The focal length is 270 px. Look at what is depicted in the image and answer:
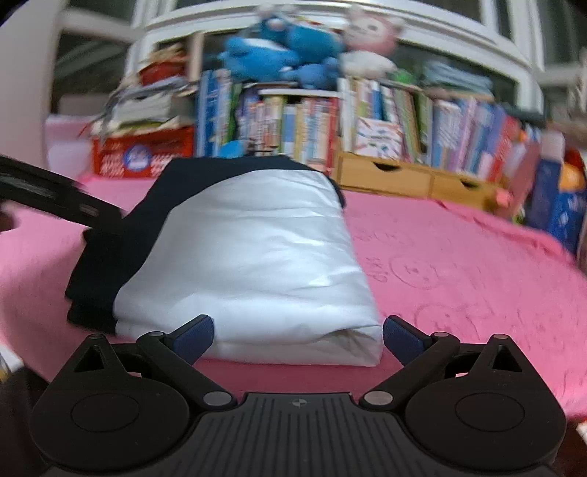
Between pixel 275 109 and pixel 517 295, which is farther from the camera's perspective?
pixel 275 109

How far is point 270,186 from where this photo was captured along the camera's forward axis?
0.30 metres

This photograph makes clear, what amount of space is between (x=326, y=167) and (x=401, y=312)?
512 mm

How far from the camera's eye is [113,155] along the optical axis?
0.64m

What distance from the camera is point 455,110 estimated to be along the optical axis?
0.54m

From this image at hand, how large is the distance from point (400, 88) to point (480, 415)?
0.75 metres

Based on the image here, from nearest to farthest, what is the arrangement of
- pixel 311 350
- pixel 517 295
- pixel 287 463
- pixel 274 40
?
1. pixel 287 463
2. pixel 311 350
3. pixel 517 295
4. pixel 274 40

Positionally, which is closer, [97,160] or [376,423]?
[376,423]

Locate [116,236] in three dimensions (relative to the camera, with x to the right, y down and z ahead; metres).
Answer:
(-0.163, -0.015, 0.205)

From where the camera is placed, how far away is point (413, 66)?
63.8cm

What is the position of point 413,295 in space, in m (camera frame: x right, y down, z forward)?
(0.104, 0.038, 0.233)

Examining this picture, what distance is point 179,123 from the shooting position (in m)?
0.55

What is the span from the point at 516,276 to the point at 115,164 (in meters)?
0.97

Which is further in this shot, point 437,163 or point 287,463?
point 437,163

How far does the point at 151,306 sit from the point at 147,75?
799mm

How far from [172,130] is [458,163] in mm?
755

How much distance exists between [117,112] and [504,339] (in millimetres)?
891

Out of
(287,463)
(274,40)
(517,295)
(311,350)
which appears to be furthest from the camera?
(274,40)

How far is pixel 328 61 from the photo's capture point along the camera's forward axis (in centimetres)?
56.3

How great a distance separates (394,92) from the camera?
1.952ft

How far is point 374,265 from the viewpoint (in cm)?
28.1

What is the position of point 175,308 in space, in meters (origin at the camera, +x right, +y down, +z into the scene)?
(-0.078, 0.034, 0.159)

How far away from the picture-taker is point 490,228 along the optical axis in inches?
18.21
